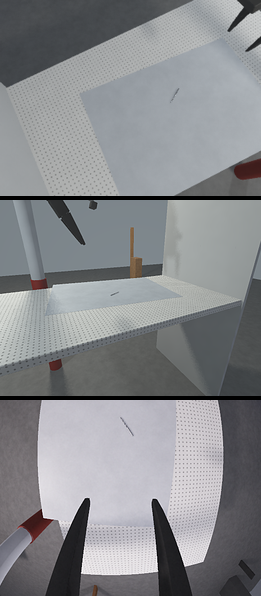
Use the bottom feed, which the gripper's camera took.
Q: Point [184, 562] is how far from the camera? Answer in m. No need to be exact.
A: 0.52 meters
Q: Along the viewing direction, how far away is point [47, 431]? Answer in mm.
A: 321 millimeters
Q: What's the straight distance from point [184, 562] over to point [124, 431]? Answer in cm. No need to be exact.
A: 58 centimeters
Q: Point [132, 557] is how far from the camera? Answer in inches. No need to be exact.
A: 19 inches
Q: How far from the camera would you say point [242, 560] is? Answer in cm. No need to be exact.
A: 170 centimeters
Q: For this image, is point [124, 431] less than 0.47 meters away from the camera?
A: Yes
